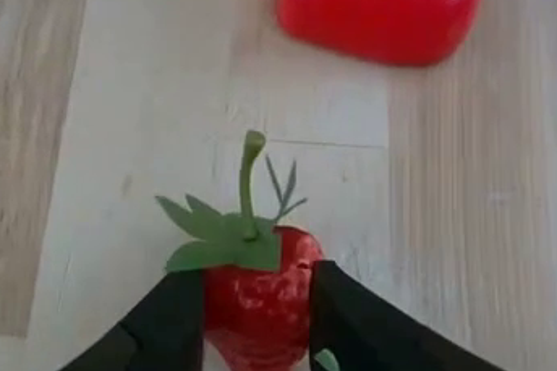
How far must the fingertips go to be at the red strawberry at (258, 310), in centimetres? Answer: 1.1 cm
